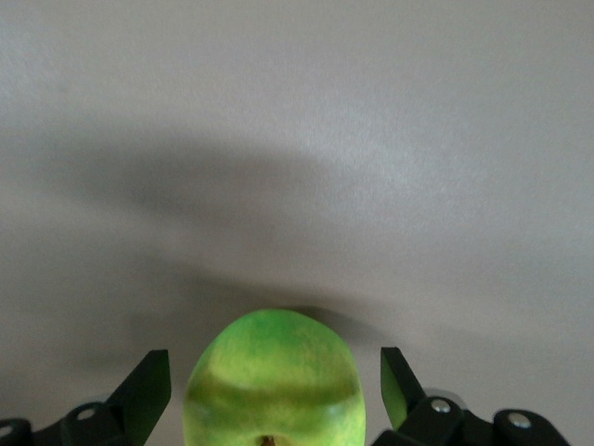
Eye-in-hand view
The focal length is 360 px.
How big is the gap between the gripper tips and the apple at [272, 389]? 1.1 in
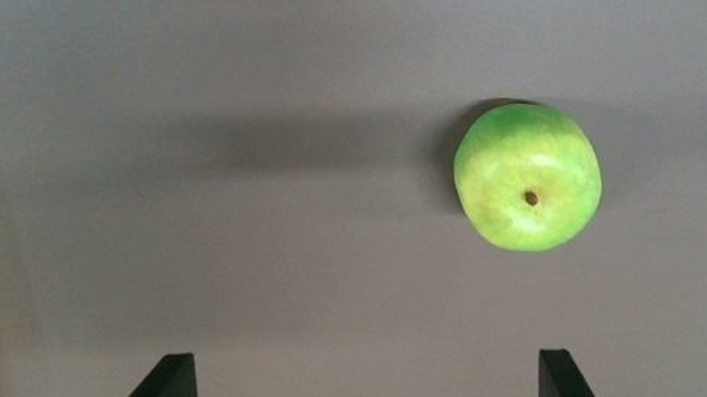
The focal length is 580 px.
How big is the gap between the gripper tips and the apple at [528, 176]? 6.4 in
